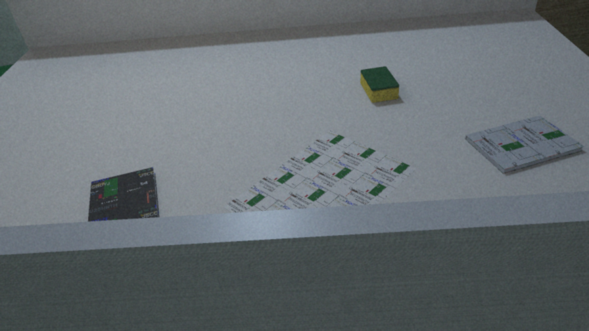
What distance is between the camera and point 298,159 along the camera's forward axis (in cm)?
89.9

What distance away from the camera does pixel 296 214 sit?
0.765 ft

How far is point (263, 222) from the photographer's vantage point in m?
0.230

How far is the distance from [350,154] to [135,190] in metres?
0.414

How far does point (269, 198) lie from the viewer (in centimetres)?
81.6

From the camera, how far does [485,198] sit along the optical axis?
231 mm

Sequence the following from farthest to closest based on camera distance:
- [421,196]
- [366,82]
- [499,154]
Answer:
[366,82]
[499,154]
[421,196]

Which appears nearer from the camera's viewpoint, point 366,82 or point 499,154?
point 499,154

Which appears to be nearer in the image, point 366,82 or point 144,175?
point 144,175

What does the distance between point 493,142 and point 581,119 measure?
0.216 metres

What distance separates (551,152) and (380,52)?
545mm

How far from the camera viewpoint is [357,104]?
1041 millimetres

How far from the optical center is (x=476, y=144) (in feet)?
2.865

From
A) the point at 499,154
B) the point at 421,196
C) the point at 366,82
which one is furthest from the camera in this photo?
the point at 366,82

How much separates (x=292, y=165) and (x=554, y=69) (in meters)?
0.703

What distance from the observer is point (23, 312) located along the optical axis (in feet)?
0.848

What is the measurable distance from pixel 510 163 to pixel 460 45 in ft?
1.733

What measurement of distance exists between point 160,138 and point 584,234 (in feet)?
2.928

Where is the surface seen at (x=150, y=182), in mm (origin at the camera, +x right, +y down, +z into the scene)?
(-271, 31, 854)

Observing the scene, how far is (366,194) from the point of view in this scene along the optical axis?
80.4 centimetres

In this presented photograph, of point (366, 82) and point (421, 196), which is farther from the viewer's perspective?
point (366, 82)

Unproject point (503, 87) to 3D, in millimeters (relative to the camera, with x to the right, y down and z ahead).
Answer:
(481, -180, 1049)

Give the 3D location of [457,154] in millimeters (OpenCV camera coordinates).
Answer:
(313, -21, 871)
